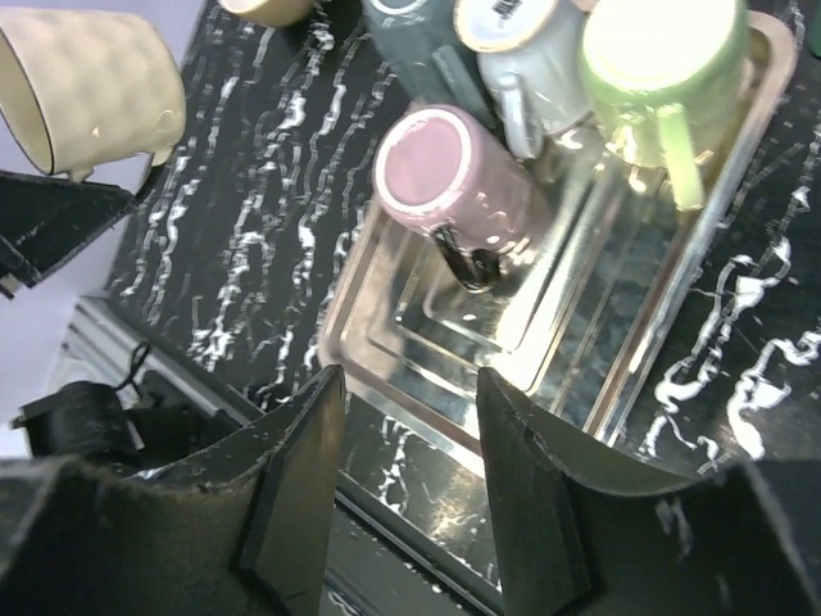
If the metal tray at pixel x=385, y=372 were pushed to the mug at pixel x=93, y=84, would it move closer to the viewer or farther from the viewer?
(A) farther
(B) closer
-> B
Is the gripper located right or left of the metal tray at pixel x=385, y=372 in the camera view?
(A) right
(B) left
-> A
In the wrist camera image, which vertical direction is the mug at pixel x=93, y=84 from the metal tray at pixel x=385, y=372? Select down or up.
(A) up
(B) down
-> A
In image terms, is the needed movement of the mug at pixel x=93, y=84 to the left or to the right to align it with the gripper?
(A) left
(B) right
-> B
